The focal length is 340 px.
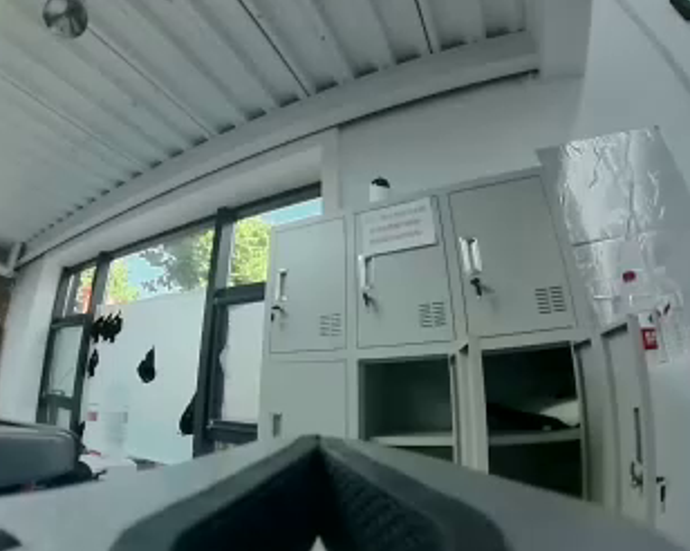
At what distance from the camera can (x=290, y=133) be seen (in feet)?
6.12

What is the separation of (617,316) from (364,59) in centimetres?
165.0

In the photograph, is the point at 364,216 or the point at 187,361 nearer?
the point at 364,216

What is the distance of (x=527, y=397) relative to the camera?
1034 millimetres

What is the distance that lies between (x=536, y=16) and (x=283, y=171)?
1571 mm

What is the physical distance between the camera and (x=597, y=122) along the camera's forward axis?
4.167 feet

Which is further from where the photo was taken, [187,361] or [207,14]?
[187,361]

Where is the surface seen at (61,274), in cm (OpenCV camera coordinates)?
(-320.5, -1.7, 313.8)

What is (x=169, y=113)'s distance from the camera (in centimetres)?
183.1

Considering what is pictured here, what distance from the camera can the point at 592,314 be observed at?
734mm

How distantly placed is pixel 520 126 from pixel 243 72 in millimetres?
1448

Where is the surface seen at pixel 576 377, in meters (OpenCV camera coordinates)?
(0.535, 0.232, 0.684)

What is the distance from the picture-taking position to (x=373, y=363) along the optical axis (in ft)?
3.29

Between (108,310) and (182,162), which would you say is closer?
(182,162)

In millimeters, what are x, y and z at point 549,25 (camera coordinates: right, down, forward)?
(901, -1079, 1163)

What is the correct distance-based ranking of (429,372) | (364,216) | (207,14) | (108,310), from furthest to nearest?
(108,310) → (207,14) → (429,372) → (364,216)

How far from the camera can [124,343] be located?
95.25 inches

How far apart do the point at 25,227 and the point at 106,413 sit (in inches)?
112.61

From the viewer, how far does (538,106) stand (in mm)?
1409

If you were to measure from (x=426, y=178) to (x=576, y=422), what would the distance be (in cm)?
115.1

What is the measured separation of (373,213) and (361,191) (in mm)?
640

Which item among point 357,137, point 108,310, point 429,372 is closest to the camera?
point 429,372

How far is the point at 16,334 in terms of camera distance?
9.133 feet
